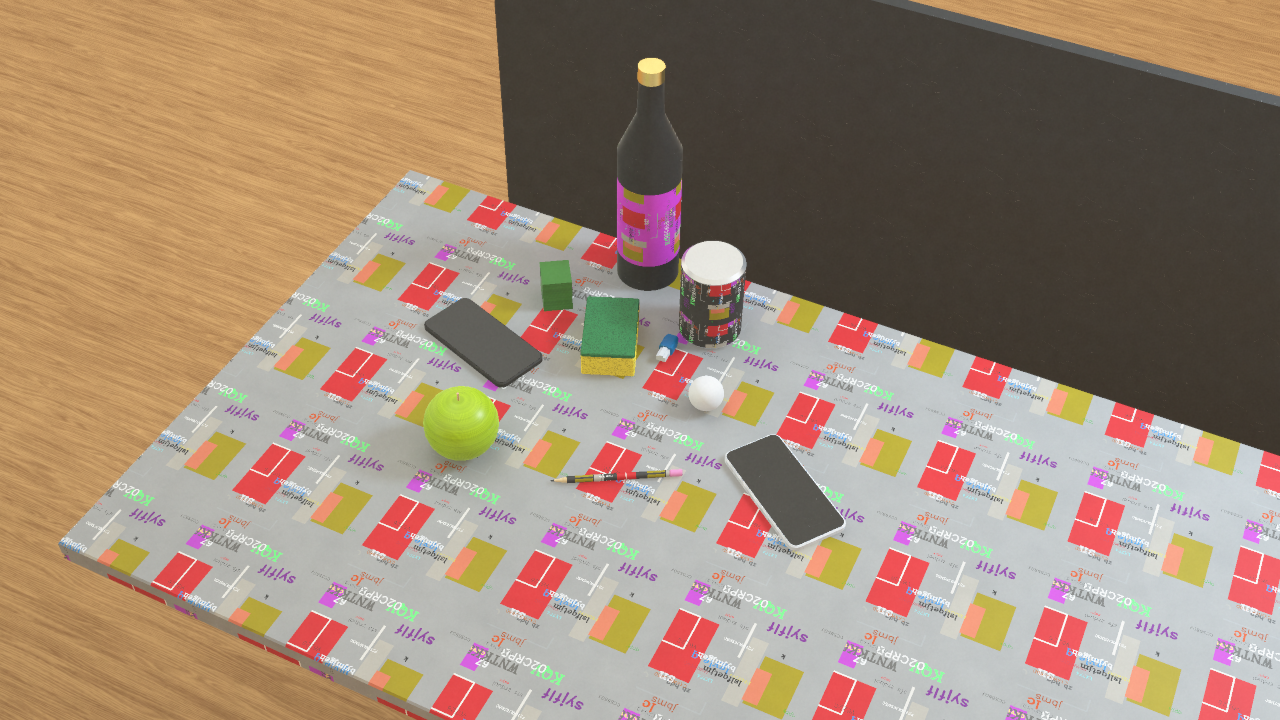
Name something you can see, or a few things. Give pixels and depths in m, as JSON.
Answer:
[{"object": "phone", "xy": [483, 342], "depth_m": 1.711}, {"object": "pen", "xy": [620, 476], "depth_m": 1.575}]

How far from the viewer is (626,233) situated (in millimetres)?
1734

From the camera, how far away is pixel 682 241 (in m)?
2.178

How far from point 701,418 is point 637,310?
0.518 ft

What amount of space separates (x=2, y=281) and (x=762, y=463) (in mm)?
1938

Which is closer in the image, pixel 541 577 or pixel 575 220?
pixel 541 577

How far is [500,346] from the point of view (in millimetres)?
1707

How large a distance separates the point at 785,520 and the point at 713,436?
142 mm

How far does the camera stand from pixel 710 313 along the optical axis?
1.672 meters

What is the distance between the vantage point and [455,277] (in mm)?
1800

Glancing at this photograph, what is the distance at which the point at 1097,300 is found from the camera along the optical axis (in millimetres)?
1910

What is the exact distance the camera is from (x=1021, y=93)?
1757 mm

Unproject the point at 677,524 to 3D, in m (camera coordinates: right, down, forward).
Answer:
(0.039, 0.173, 1.540)

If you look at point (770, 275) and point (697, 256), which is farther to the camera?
point (770, 275)

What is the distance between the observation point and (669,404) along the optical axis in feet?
5.438

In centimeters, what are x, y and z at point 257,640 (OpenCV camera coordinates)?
(-37.9, 27.8, 145.3)

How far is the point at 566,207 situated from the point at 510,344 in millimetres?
575

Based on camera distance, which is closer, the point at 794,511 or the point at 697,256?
the point at 794,511
